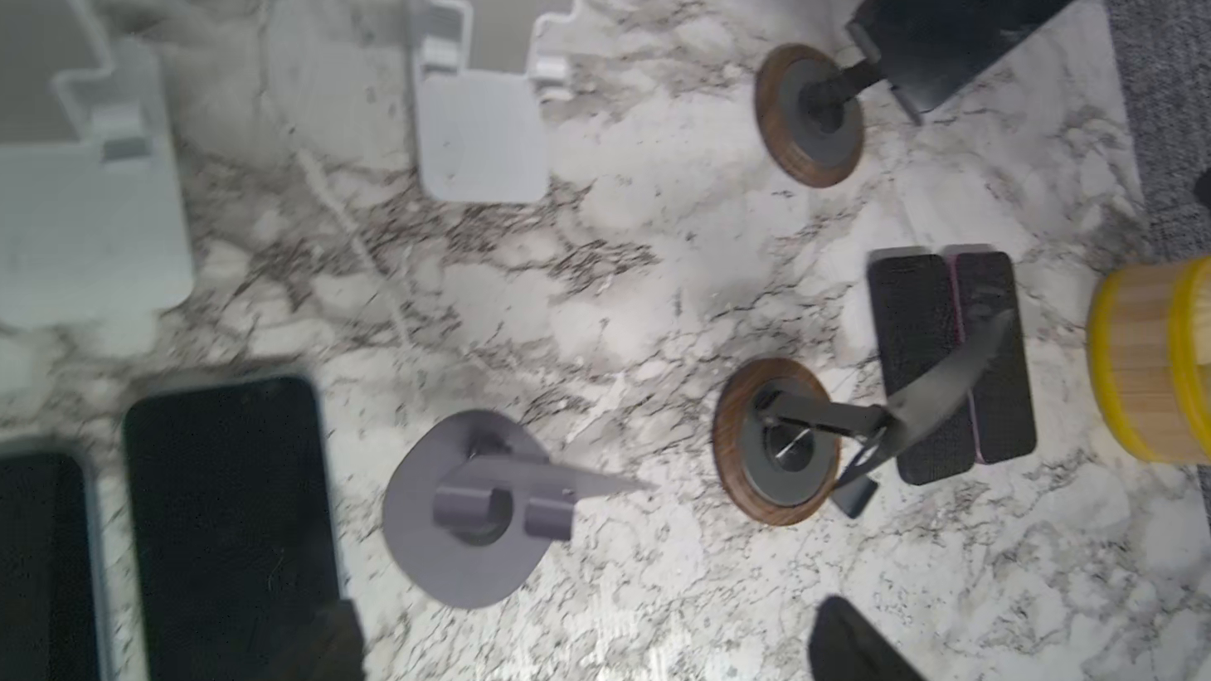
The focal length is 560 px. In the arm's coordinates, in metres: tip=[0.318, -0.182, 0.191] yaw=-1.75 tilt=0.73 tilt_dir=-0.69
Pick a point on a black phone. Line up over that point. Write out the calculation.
Black phone: pixel (907, 281)
Where the gripper would land: (444, 502)
Error right in the picture ≈ 0.318 m
Error up in the picture ≈ 0.112 m
Picture right, in the arm's axes = (cos(yaw), sin(yaw)) = (cos(-1.75), sin(-1.75)) = (-0.178, -0.984)
Picture up, in the arm's axes = (-sin(yaw), cos(yaw)) = (0.984, -0.178)
Move = error right × picture right + error up × picture up = 0.318 × (-0.178, -0.984) + 0.112 × (0.984, -0.178) = (0.054, -0.333) m
Target = tip + move = (0.318, -0.182) + (0.054, -0.333) = (0.372, -0.515) m
Distance to move = √(0.054² + (-0.333)²) = 0.337 m
Lined up already (within 0.02 m)? 0.337 ≥ 0.02, so no
